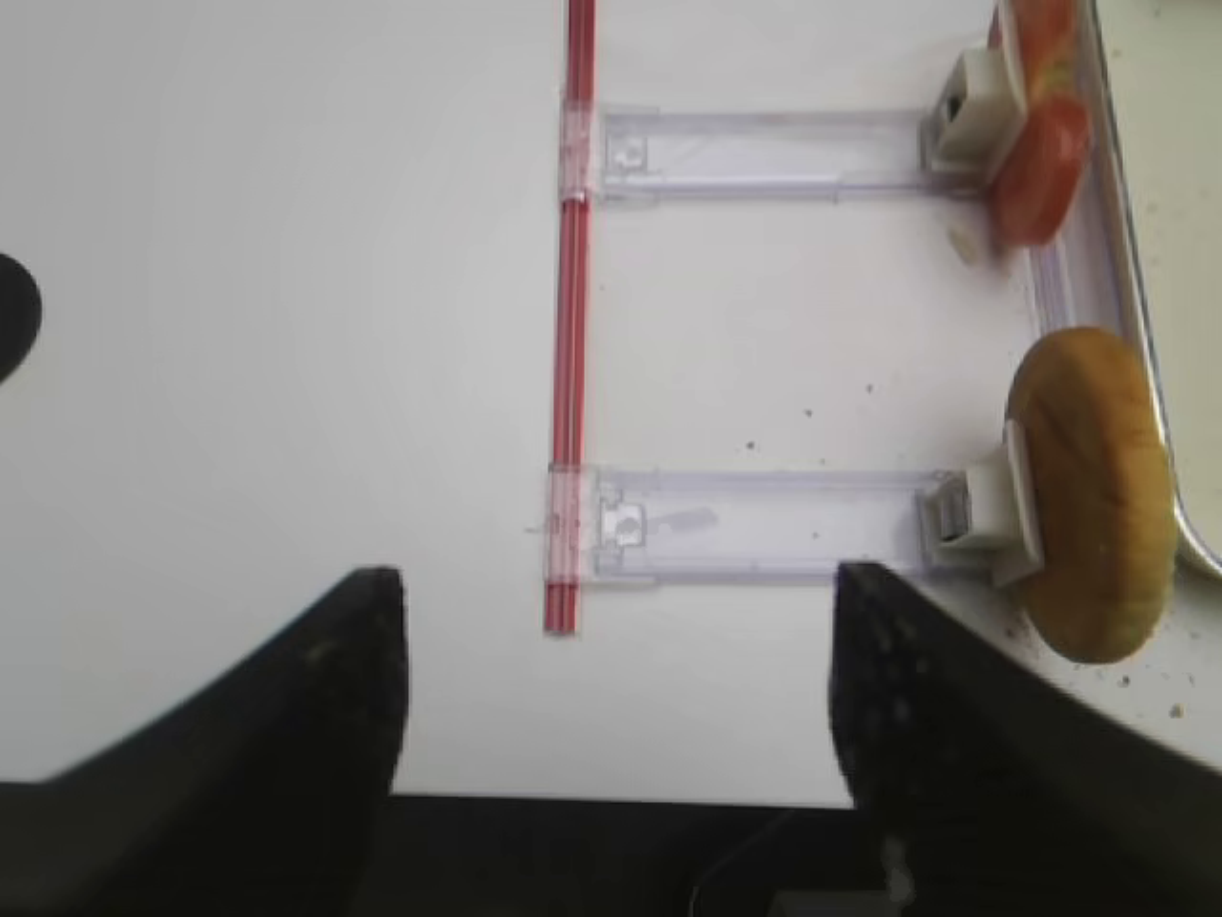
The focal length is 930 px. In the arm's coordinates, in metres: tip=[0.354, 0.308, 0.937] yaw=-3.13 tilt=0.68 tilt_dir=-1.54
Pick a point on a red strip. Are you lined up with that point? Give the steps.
Red strip: at (579, 81)
Where the gripper would land if lowered vertically: (621, 680)
Gap right in the picture ≈ -0.014 m
Gap up in the picture ≈ 0.222 m
Picture right, in the arm's axes = (cos(yaw), sin(yaw)) = (cos(-3.13), sin(-3.13)) = (-1.000, -0.012)
Picture up, in the arm's axes = (-sin(yaw), cos(yaw)) = (0.012, -1.000)
Move = gap right × picture right + gap up × picture up = -0.014 × (-1.000, -0.012) + 0.222 × (0.012, -1.000) = (0.017, -0.222) m
Target = tip + move = (0.354, 0.308) + (0.017, -0.222) = (0.371, 0.086) m
Length of the move = √(0.017² + (-0.222)²) = 0.223 m
Lined up (within 0.02 m)? 0.223 ≥ 0.02, so no
